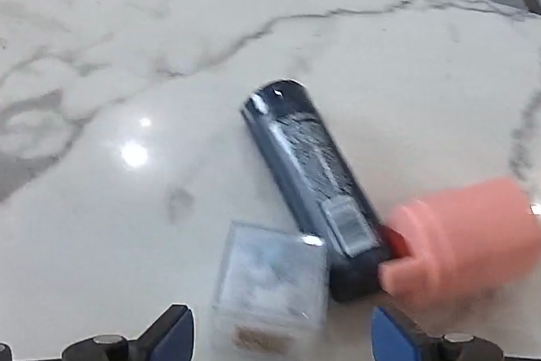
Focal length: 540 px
Along the camera's left-right direction, which way would the pink cylinder near <467, 244> have to move to get farther from the black bottle near <316, 186>: right or left? Return JSON.
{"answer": "right"}

Counting pixel rows from the top of the image, which of the pink cylinder near <467, 244> or the black bottle near <316, 186> has the lower row index? Return JSON.
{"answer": "the black bottle"}

When shrinking the frame from the left edge only, which survives the crop longest, the black bottle near <316, 186> or the pink cylinder near <467, 244>? Return JSON.
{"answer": "the pink cylinder"}

If the screen darkens row by row starting at the bottom, which of the pink cylinder near <467, 244> or the black bottle near <316, 186> goes dark first? Return JSON.
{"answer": "the pink cylinder"}

